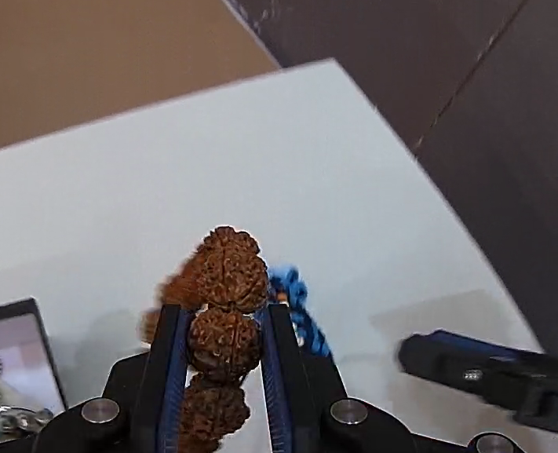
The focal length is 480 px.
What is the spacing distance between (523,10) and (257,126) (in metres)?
0.474

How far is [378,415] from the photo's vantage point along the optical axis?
0.270 feet

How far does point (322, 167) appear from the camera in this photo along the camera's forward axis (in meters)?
0.344

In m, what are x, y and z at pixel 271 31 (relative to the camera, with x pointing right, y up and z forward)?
(-0.009, 0.440, 1.037)

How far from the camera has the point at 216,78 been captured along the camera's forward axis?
3.234 feet

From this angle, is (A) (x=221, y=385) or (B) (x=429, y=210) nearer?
(A) (x=221, y=385)

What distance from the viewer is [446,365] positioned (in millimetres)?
198

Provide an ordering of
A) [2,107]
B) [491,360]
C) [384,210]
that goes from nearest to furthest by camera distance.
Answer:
[491,360] → [384,210] → [2,107]

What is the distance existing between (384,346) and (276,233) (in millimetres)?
100

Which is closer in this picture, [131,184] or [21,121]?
[131,184]

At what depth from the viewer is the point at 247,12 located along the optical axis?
3.548ft

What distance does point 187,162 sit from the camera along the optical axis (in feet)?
1.025

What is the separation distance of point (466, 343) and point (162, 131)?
232 mm

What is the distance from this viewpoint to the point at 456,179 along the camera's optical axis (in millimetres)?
772

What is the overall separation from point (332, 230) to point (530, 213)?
1.626 feet

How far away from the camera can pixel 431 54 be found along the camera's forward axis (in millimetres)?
723

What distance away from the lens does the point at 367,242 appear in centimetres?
32.4

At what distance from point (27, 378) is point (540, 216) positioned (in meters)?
0.692

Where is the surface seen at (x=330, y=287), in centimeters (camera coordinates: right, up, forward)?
(3.2, -3.8, 30.0)

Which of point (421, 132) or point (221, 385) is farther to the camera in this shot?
point (421, 132)

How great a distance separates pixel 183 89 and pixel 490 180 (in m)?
0.617

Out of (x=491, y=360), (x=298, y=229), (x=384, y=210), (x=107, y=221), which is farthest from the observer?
(x=384, y=210)

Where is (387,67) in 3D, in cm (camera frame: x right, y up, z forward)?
(19.7, 27.8, 81.1)
